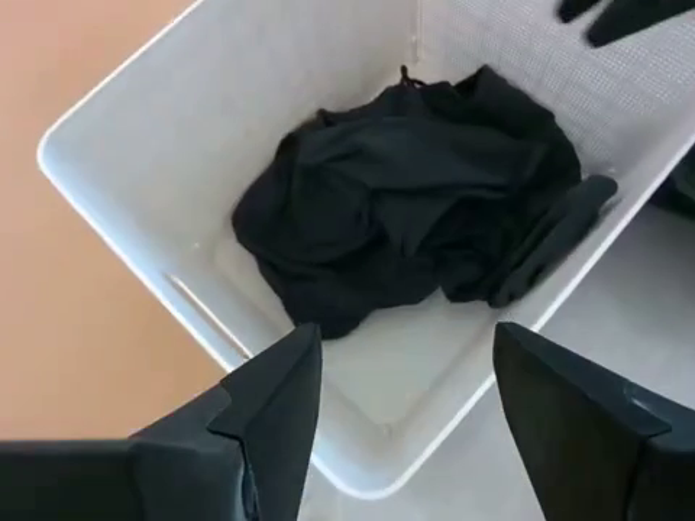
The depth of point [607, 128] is 38.5 cm.
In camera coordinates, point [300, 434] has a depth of 8.7 cm.
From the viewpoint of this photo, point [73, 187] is 30.0 cm away.
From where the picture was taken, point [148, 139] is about 35.6 cm away.
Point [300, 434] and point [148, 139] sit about 32.7 cm from each other.
